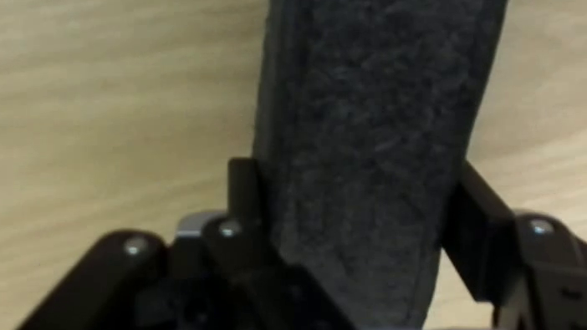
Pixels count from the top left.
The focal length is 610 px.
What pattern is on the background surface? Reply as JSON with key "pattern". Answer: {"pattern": "wood grain"}
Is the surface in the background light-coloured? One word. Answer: Yes
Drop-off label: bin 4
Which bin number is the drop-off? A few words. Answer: Bin 4
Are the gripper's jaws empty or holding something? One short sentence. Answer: The jaws are holding a dark object between them.
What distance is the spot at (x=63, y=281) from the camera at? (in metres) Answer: approximately 0.104 m
